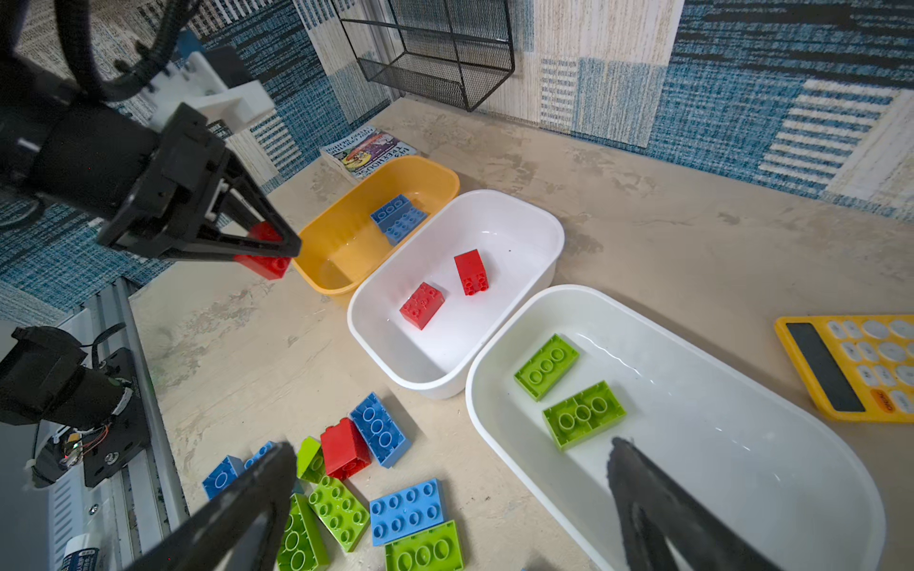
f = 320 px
Q1. lateral delta fingertips to the lime green studded plastic brick seen at (591, 411)
A1. Around 12.7 centimetres right.

Q2. Which way is the white tub seen at (490, 222) from the gripper, left or right?
A2. Pretty sure it's right.

Q3. Distance between end-effector fingertips and the lime green lego seen at (430, 550)?
A3. I estimate 23.2 centimetres.

Q4. Is the lime green studded plastic brick seen at (591, 411) beyond where the jaws end up after a 20 centimetres advance along their pointing direction? Reply YES or NO.
A4. NO

Q5. how much further does the gripper need to advance to be level with the white tub seen at (490, 222)
A5. 37.3 centimetres from the fingertips.

